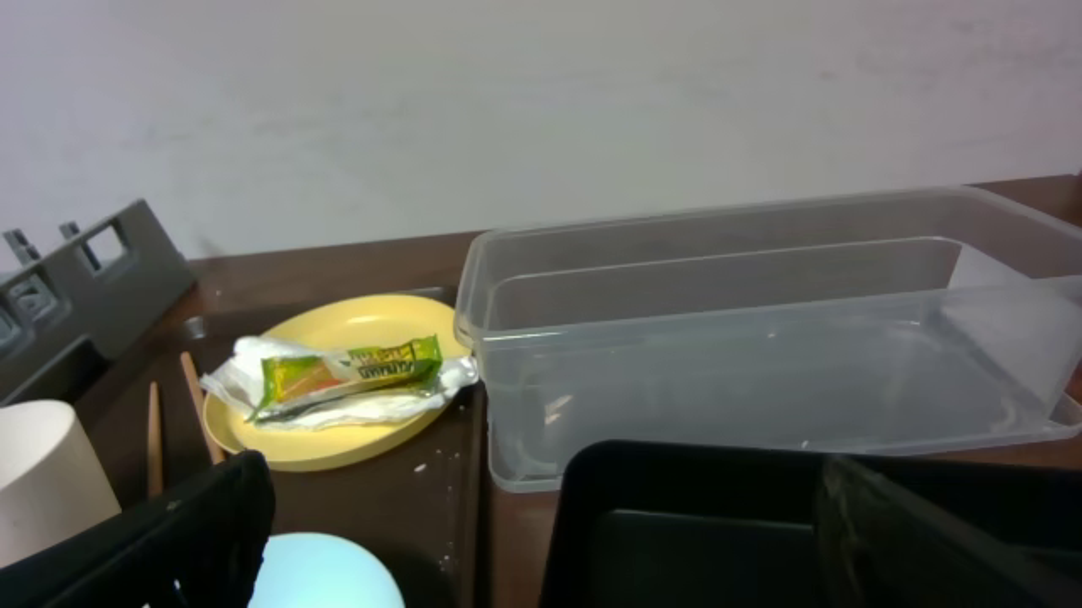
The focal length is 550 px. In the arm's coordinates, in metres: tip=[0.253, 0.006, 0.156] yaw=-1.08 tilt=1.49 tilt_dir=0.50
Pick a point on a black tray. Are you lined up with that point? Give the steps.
Black tray: pixel (710, 524)
Where the gripper would land if it went straight down: below the image
Error right in the image ≈ 0.062 m
Error up in the image ≈ 0.119 m
Image right, in the arm's axes = (cos(yaw), sin(yaw)) = (cos(-1.08), sin(-1.08)) = (0.471, -0.882)
Image up, in the arm's axes = (-sin(yaw), cos(yaw)) = (0.882, 0.471)
Move = error right × image right + error up × image up = 0.062 × (0.471, -0.882) + 0.119 × (0.882, 0.471) = (0.134, 0.001) m
Target = tip + move = (0.253, 0.006) + (0.134, 0.001) = (0.387, 0.007) m
Distance to move = √(0.134² + 0.001²) = 0.134 m
Lined up (within 0.02 m)? 0.134 ≥ 0.02, so no
